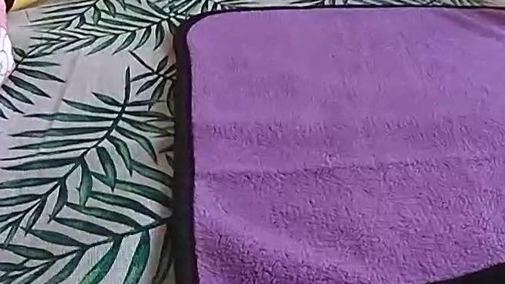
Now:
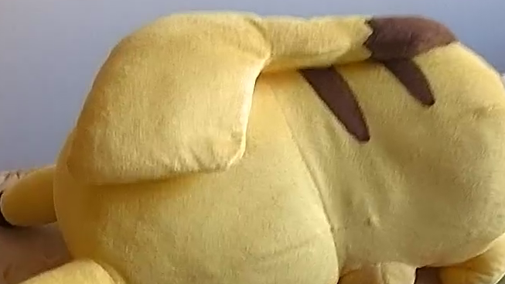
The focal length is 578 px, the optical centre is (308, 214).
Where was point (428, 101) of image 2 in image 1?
out of view
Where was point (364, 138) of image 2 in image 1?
out of view
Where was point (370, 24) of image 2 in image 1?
out of view
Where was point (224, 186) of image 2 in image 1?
out of view
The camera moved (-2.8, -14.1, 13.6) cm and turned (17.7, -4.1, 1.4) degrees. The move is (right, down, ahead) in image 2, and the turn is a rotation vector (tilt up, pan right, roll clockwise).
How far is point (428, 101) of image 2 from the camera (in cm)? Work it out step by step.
Match in image 1: out of view, so can't triangulate
Estimated depth ≈ 41.9 cm
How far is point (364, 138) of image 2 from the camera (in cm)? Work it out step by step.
Match in image 1: out of view, so can't triangulate
Estimated depth ≈ 41.7 cm
